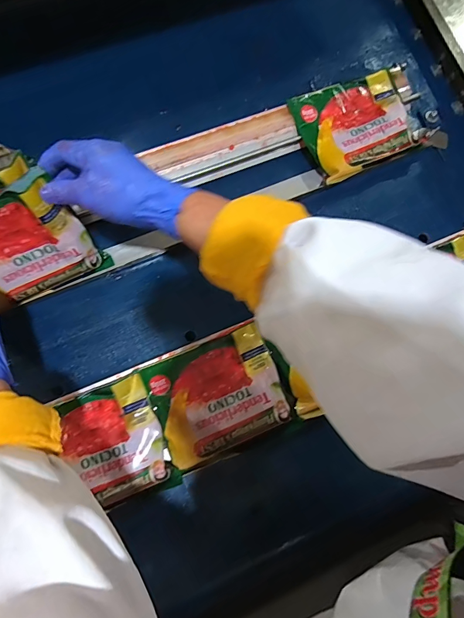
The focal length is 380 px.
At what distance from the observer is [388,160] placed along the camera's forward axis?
0.486 metres

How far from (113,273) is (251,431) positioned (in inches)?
9.45

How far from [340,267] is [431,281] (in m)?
0.051

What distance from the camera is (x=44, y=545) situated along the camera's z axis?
8.54 inches

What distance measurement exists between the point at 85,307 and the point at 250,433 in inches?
9.28

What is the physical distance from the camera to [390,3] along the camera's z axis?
554mm

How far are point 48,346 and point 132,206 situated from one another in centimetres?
20.9

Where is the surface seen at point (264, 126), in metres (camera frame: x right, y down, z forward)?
(0.041, -0.231, 0.478)

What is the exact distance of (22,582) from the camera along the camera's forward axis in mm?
205

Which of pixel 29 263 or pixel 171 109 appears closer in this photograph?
pixel 29 263

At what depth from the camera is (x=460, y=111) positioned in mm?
534

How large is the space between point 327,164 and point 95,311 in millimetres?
332

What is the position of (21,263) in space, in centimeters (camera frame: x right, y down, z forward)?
(-22.0, -4.8, 39.8)

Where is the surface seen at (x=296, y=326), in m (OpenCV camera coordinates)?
(0.042, 0.012, 0.249)

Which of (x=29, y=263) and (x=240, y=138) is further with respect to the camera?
(x=240, y=138)

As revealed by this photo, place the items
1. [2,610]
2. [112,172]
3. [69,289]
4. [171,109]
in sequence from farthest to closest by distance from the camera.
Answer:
[171,109], [69,289], [112,172], [2,610]

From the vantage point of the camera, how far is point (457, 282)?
0.708 feet

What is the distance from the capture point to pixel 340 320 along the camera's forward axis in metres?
0.230

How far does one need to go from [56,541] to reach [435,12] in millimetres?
729

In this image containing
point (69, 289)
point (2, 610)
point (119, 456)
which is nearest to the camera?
point (2, 610)

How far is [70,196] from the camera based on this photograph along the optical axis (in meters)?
0.325

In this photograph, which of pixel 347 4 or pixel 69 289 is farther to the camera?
pixel 347 4

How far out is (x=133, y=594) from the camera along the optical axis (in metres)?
0.247
